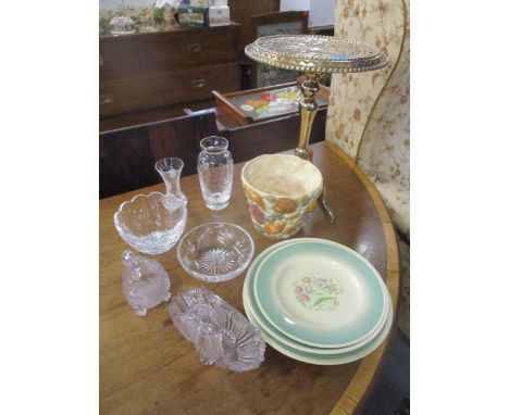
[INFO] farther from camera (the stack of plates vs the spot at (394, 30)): The spot at (394, 30)
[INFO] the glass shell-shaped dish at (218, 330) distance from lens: 75.3 centimetres
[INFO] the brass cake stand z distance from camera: 86.3 centimetres
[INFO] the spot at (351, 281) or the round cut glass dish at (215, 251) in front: The spot at (351, 281)
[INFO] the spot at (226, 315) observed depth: 79.5 centimetres
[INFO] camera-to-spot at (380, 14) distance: 110.4 centimetres
